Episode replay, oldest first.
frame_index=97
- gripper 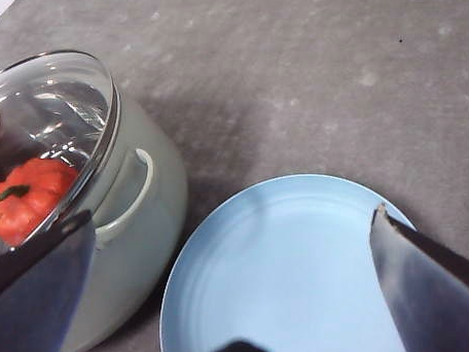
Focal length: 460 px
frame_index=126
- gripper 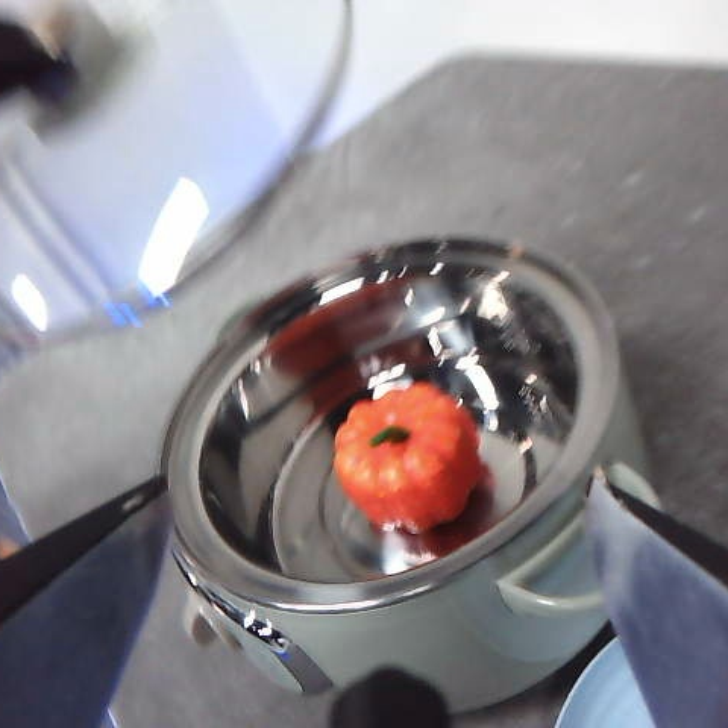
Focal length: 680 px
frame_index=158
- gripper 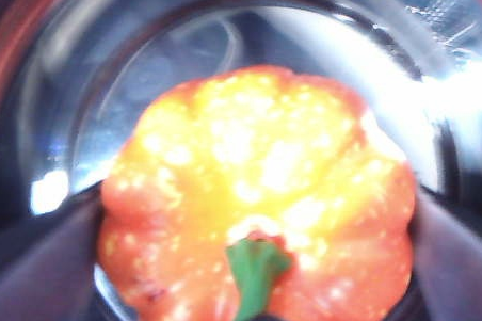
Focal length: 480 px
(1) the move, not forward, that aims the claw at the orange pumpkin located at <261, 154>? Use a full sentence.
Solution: The sideways and vertical offset from the gripper's axis to the orange pumpkin located at <261, 154> is 0.1cm right and 2.4cm up.
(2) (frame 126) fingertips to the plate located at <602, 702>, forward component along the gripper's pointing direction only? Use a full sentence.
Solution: The fingertips would come level with the plate located at <602, 702> after a forward move of 12.8cm.
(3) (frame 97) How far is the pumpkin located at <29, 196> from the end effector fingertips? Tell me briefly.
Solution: The pumpkin located at <29, 196> sits 29.2cm from the gripper's fingertips.
